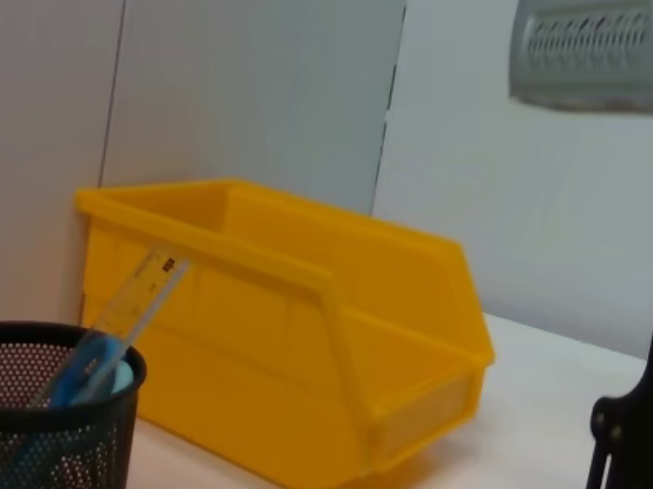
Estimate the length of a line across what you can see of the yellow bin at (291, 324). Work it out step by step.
True span ≈ 23.7 cm
Edges: (83, 284), (481, 396)
Span in the image = √((481 - 83)² + (396 - 284)²) = 413 px
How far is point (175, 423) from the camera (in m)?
0.515
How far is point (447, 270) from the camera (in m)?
0.555
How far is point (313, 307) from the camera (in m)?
0.456
